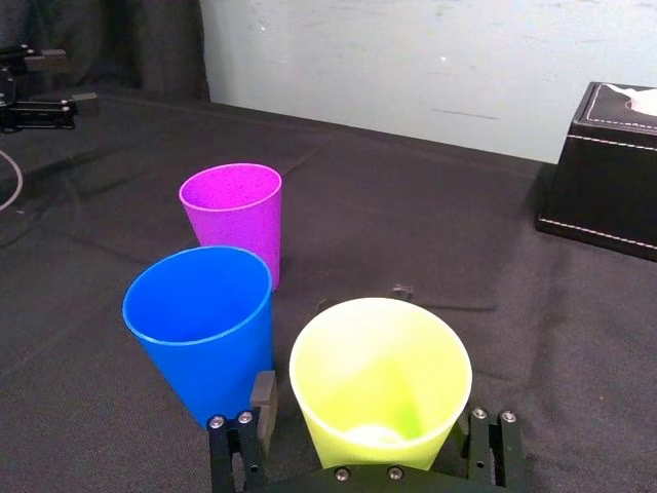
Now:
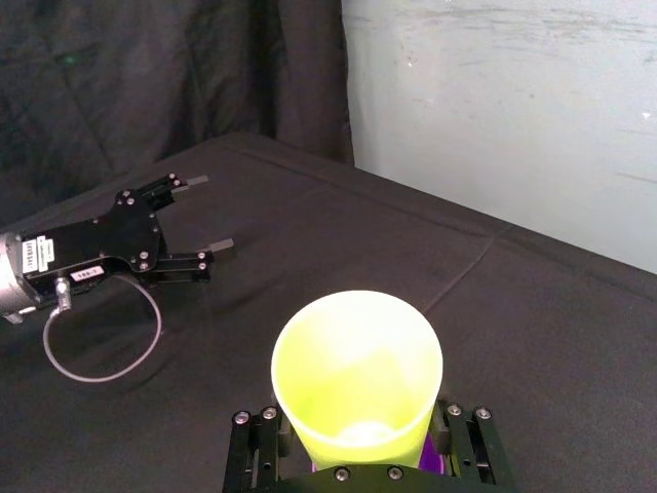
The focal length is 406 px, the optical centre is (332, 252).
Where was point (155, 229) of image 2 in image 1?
[10, 79]
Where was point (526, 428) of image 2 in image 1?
[357, 223]
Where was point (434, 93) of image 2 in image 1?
[286, 54]
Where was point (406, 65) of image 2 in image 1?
[259, 29]
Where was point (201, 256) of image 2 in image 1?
[64, 102]
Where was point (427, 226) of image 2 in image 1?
[281, 131]
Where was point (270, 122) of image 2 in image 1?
[129, 78]
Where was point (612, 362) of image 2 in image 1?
[417, 186]
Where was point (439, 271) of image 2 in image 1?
[291, 154]
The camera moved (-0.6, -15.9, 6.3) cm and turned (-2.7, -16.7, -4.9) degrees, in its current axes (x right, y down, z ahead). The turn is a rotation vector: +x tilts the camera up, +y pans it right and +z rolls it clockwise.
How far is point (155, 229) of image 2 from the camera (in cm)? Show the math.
Same point in image 1: (10, 79)
Lens distortion: small
Without the rotation = (10, 79) rotated by (2.7, 16.7, 4.9) degrees = (179, 66)
Disparity in y = 66 - 229 = -163 px
Pixels from centre = 66 - 252 = -186 px
Depth = (focal length * move down - pixels from centre * move ahead) / disparity = (406 * (-15.9) - (-186) * 6.3) / (-163) = (-6455.4 - (-1171.8)) / (-163) = -5283.6 / (-163) = 32.4 cm
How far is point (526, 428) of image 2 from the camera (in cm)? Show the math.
Same point in image 1: (357, 223)
Lens distortion: small
Without the rotation = (357, 223) rotated by (2.7, 16.7, 4.9) degrees = (485, 209)
Disparity in y = 209 - 428 = -219 px
Pixels from centre = 209 - 252 = -43 px
Depth = (focal length * move down - pixels from centre * move ahead) / disparity = (406 * (-15.9) - (-43) * 6.3) / (-219) = (-6455.4 - (-270.9)) / (-219) = -6184.5 / (-219) = 28.2 cm
